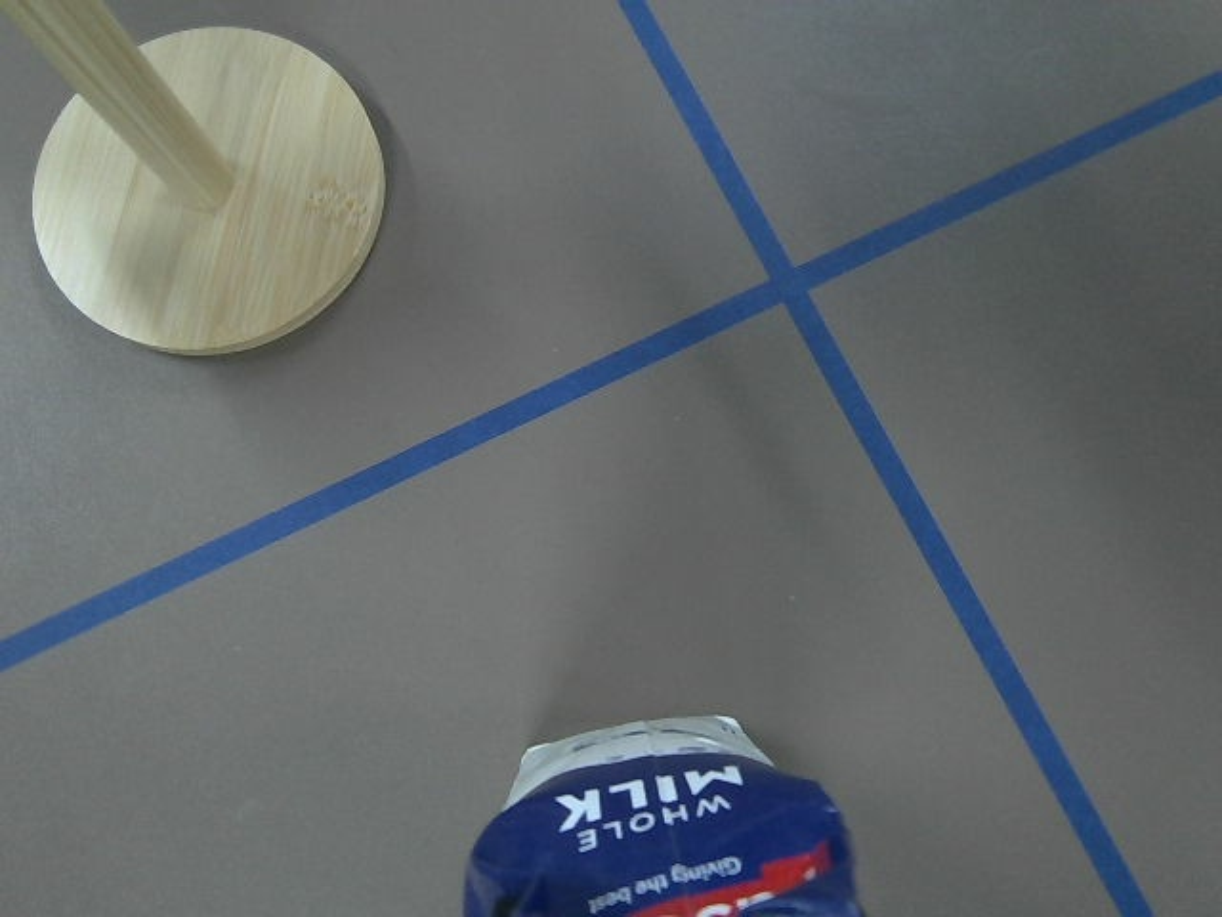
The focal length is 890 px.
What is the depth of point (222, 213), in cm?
32.4
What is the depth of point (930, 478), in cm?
32.2
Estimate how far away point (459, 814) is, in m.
0.298
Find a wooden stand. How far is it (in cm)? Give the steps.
Pixel: (210, 182)
Endpoints: (34, 188), (376, 136)
Apparent size = √((376 - 34)² + (188 - 136)²) = 346 px
Actual size ≈ 12.7 cm
Distance from the camera = focal length · actual size / apparent size = 890 · 12.7 / 346 = 32.7 cm
